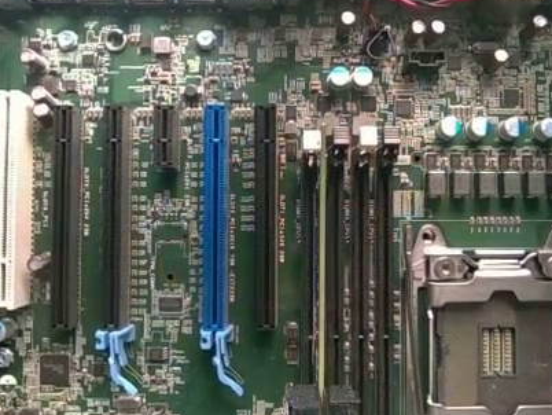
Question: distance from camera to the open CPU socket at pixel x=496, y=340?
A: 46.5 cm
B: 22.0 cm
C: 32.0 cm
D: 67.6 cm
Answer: B

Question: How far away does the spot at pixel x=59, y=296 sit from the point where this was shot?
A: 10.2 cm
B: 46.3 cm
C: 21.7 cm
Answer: C

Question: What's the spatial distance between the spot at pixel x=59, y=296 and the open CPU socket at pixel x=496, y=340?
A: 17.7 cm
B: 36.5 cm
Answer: A

